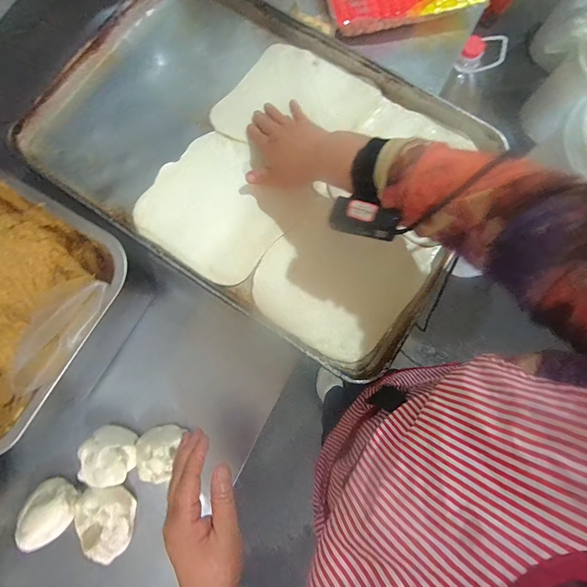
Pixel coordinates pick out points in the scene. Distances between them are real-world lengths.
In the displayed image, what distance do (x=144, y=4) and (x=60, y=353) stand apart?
0.545m

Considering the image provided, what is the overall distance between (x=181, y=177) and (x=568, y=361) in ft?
1.506

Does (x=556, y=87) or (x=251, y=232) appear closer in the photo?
(x=251, y=232)

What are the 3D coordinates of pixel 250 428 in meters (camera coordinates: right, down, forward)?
(-0.072, 0.224, 0.548)

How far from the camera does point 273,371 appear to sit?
592mm

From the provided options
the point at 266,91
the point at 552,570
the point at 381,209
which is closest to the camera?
the point at 552,570

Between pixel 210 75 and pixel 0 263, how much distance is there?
38.9 cm

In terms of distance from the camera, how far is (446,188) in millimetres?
280

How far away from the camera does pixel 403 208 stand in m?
0.311

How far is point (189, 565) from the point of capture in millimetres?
289

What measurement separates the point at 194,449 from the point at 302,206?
0.317 metres

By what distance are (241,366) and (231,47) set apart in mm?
521

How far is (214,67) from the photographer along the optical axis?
0.473 m

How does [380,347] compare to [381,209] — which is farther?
[380,347]

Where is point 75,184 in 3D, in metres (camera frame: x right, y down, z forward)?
(-0.304, -0.151, 0.429)

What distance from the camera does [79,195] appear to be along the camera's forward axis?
411 mm

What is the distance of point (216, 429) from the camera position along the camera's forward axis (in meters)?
0.513

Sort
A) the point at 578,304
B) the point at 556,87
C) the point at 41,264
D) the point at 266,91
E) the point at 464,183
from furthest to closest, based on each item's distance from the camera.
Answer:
the point at 556,87, the point at 266,91, the point at 41,264, the point at 464,183, the point at 578,304

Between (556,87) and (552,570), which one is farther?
(556,87)

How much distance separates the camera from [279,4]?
22.37 inches

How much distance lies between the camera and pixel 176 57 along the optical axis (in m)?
0.475

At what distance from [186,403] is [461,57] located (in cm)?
114.4

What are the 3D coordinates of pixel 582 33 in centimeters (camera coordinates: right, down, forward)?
(96.4, -87.1, 103.5)
